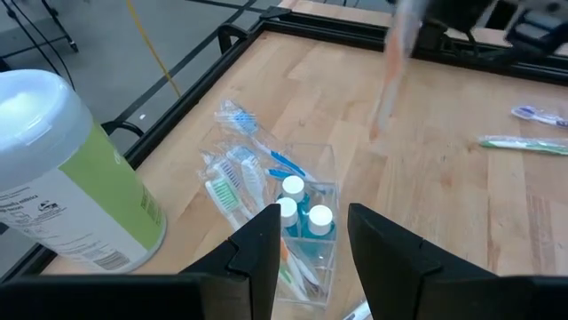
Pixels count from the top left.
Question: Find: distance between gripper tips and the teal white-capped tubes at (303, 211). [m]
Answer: 0.184m

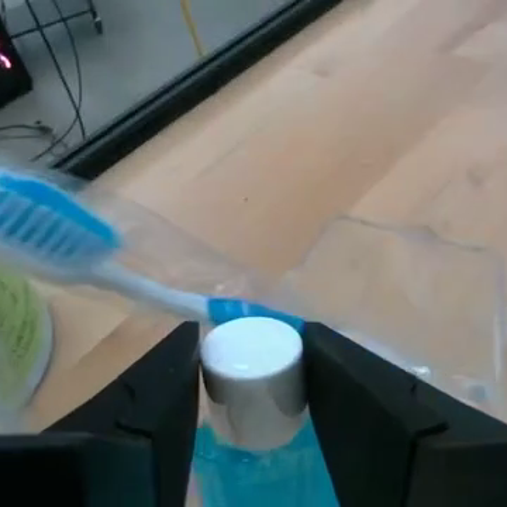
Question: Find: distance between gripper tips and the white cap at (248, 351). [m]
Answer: 0.012m

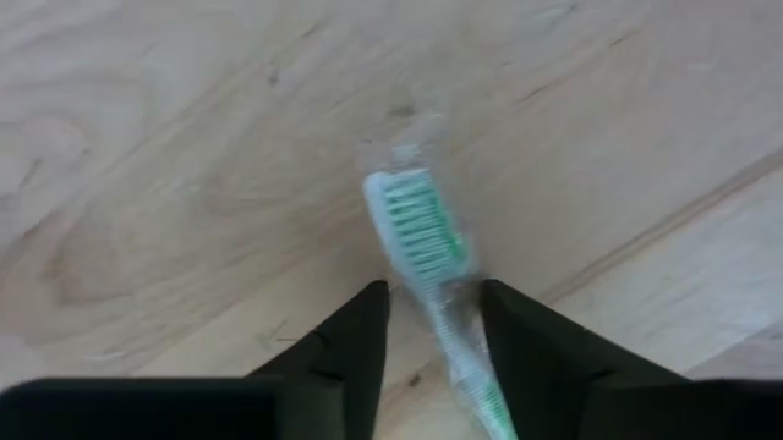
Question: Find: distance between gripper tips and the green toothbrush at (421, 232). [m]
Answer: 0.024m

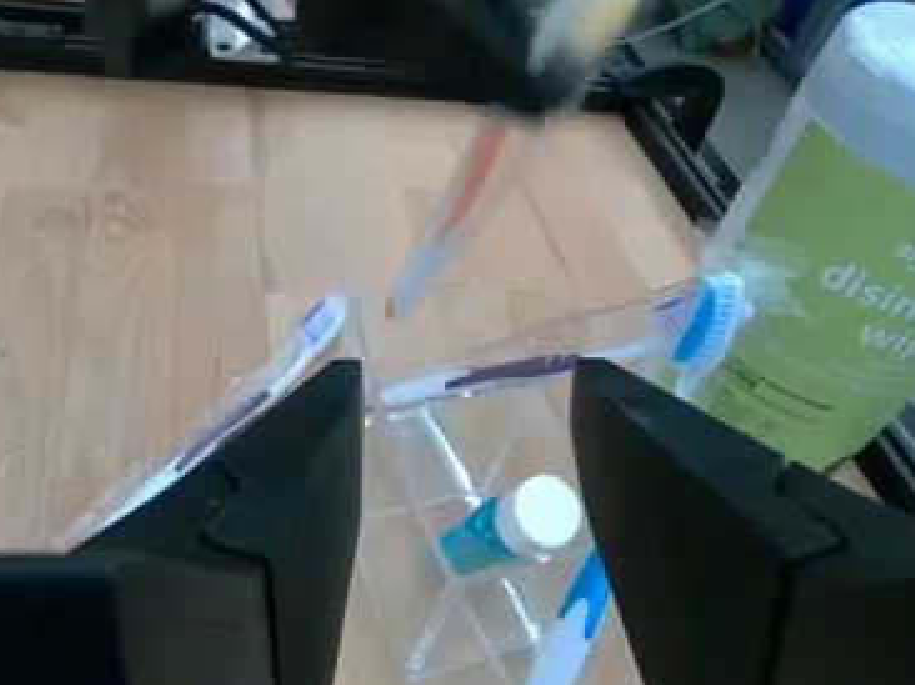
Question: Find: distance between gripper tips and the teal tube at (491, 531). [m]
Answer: 0.208m

